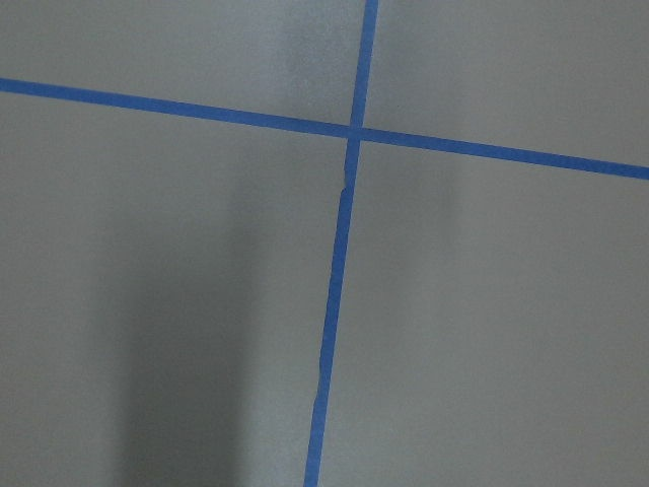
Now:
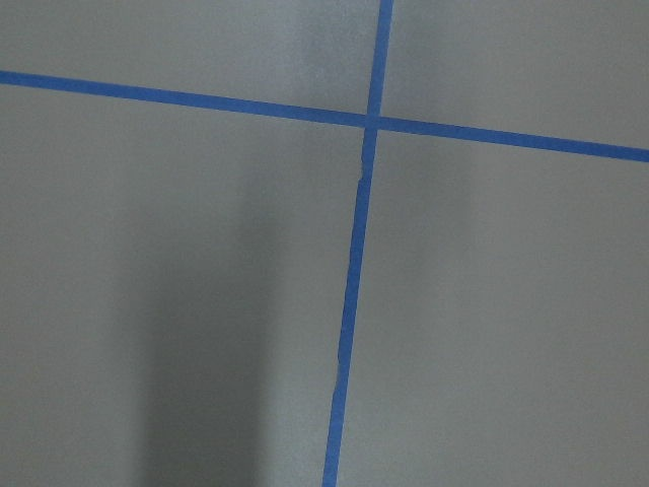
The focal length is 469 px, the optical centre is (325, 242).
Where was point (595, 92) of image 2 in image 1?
[573, 107]
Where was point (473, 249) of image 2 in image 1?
[453, 259]
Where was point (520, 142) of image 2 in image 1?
[500, 155]
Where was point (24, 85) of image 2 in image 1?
[6, 91]
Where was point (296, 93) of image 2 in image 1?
[280, 103]
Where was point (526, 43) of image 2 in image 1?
[506, 57]
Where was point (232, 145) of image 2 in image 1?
[216, 154]
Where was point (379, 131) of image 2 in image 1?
[362, 142]
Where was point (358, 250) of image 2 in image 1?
[340, 259]
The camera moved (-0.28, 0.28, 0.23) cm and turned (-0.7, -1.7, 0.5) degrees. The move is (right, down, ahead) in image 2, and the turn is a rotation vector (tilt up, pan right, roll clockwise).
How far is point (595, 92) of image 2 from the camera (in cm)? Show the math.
Same point in image 1: (573, 107)
Lens distortion: small
Corrected for the turn = (573, 107) rotated by (0.7, 1.7, -0.5) degrees = (591, 96)
Shift in x = 591 - 595 = -4 px, too small to triangulate
Depth by eye ≈ 36.2 cm
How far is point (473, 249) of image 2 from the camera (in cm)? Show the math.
Same point in image 1: (453, 259)
Lens distortion: small
Corrected for the turn = (453, 259) rotated by (0.7, 1.7, -0.5) degrees = (468, 252)
Shift in x = 468 - 473 = -5 px, too small to triangulate
Depth by eye ≈ 35.5 cm
